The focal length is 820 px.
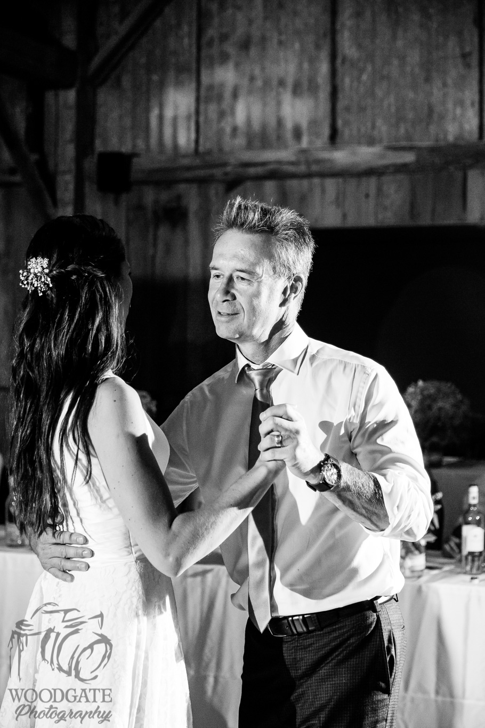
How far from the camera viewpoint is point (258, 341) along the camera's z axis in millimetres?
2018

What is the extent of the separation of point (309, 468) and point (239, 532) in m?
0.44

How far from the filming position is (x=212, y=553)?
9.96ft

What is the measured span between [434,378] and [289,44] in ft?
9.43

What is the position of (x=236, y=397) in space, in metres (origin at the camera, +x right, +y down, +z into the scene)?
(-0.01, 0.08, 2.04)

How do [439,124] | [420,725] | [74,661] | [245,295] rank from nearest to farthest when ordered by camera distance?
[74,661]
[245,295]
[420,725]
[439,124]

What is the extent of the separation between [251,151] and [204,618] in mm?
4536

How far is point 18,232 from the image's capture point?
7.28 m

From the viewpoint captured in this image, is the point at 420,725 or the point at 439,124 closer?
the point at 420,725

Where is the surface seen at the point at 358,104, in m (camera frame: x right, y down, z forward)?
(0.91, -2.02, 6.34)

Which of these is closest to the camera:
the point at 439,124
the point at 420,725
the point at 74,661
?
the point at 74,661

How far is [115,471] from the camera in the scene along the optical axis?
1.59m

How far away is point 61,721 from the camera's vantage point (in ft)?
5.35

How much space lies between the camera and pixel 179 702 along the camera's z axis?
1.73 metres

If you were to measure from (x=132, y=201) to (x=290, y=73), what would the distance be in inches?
66.5

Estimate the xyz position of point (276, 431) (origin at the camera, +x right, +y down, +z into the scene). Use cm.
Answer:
(7, 13, 158)

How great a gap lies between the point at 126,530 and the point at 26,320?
19.2 inches

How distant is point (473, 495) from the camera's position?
2.76m

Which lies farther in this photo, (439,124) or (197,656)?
(439,124)

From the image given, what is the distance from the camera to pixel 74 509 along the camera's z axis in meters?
1.72

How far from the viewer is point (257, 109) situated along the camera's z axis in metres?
6.59

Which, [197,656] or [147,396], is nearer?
[197,656]

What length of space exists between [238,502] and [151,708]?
47 centimetres
